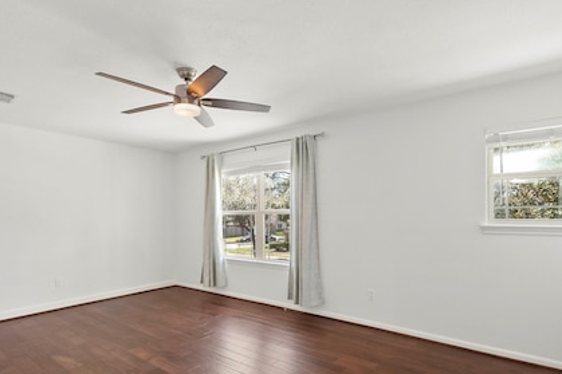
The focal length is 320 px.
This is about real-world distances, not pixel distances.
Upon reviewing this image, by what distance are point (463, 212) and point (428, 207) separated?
1.04 ft

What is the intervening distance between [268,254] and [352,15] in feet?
11.6

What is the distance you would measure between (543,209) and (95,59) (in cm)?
388

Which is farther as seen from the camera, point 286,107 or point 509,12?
point 286,107

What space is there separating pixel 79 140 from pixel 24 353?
2.99m

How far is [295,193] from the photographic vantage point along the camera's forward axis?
427 cm

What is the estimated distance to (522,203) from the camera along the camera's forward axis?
9.86ft

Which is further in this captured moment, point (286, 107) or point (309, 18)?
point (286, 107)

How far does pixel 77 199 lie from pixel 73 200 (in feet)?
0.19

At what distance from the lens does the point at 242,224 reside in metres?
5.17

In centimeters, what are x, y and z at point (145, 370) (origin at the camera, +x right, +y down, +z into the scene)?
(-113, 153, 256)

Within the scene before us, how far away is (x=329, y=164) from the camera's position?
4.10 meters

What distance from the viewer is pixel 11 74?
2650mm

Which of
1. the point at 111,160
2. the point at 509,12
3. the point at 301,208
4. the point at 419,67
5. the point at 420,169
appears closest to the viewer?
the point at 509,12

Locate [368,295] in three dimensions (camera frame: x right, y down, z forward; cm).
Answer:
(99, 126, 368)

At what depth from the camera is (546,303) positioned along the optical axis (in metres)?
2.72

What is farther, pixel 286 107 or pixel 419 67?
pixel 286 107

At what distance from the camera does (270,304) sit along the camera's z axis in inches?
178

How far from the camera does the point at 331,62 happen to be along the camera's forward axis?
2.60 m

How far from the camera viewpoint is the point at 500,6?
195cm

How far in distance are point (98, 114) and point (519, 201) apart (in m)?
4.41

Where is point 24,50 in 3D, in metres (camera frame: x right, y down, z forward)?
(-1.80, -0.95, 2.29)

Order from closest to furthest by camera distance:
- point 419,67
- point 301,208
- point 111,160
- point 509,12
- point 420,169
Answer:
1. point 509,12
2. point 419,67
3. point 420,169
4. point 301,208
5. point 111,160
